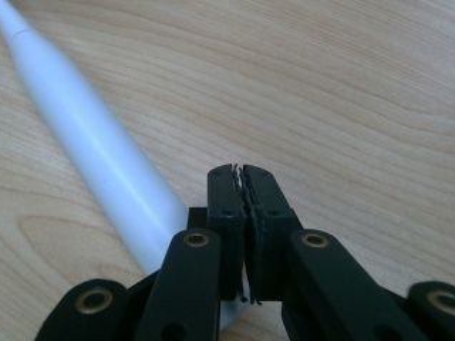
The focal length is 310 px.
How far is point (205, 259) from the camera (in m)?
0.064
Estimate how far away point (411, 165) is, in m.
0.136
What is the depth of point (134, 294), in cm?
6.0
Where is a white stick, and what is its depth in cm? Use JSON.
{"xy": [141, 203], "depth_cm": 10.7}
